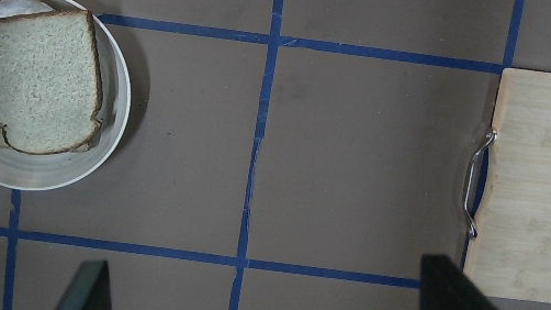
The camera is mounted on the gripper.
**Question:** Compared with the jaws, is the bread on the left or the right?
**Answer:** left

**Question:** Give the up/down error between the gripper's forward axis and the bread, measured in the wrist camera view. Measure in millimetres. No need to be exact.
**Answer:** 48 millimetres up

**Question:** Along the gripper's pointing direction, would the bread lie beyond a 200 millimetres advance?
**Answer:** yep

